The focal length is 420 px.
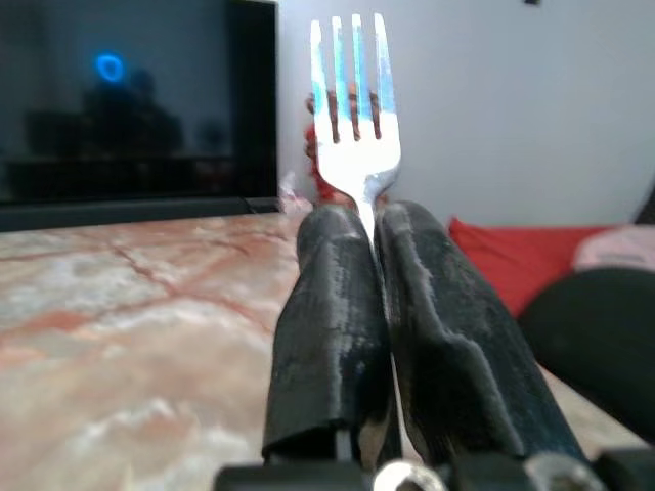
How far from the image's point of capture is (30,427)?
0.923 feet

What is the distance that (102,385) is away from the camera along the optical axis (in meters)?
0.323

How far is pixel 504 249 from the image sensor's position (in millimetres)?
887

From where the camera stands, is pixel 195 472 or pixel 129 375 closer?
pixel 195 472

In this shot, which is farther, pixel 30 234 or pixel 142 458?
pixel 30 234

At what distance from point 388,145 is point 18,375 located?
376mm

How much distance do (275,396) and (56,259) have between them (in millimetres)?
636

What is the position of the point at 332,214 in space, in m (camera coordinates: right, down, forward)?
(0.001, -0.005, 0.085)

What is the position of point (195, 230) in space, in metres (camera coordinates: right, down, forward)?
(-0.232, -0.013, 0.723)

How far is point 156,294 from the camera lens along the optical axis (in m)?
0.480

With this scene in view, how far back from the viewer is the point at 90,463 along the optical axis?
0.831ft

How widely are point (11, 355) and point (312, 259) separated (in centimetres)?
41.1

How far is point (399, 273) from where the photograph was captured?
0.227 ft

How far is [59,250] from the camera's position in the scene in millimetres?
614

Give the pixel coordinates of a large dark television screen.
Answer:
(123, 103)

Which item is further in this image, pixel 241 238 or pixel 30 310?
pixel 241 238

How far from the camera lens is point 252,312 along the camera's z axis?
44.4 centimetres

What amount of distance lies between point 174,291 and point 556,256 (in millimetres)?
787
